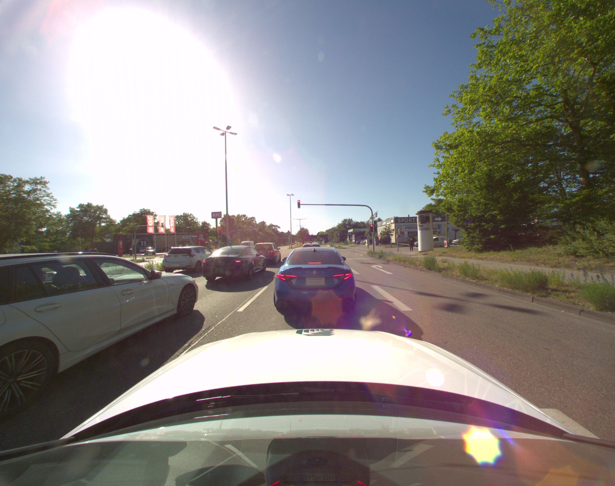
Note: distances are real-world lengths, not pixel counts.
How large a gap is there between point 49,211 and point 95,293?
95.4 ft

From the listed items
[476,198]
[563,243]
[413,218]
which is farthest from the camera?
[413,218]

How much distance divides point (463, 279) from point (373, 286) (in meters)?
3.46

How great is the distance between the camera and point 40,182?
21780mm

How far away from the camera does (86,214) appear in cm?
7488

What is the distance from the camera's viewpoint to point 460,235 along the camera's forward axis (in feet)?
53.5

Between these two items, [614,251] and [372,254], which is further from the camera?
[372,254]

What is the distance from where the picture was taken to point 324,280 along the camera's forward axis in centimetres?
470

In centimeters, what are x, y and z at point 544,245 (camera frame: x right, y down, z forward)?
(1192, 21, 1179)

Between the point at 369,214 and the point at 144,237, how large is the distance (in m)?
69.1

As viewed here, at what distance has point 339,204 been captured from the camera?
977 inches

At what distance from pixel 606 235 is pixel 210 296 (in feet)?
47.4

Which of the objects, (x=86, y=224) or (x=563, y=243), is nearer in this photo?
(x=563, y=243)

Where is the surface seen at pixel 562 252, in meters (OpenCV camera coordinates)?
(11.11, 0.48, 10.18)

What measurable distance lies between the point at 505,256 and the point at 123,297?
52.1ft

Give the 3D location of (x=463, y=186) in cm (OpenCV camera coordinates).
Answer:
(1285, -458, 1949)

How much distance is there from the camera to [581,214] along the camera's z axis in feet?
32.4

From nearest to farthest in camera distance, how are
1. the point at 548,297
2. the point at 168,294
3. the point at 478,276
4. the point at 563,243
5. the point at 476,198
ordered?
the point at 168,294 < the point at 548,297 < the point at 478,276 < the point at 563,243 < the point at 476,198

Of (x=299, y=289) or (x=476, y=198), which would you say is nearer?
(x=299, y=289)

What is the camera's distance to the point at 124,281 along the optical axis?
10.9 feet

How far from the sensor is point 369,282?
28.1ft

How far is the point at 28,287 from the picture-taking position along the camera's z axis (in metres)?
3.18

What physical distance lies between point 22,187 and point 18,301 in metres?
29.8
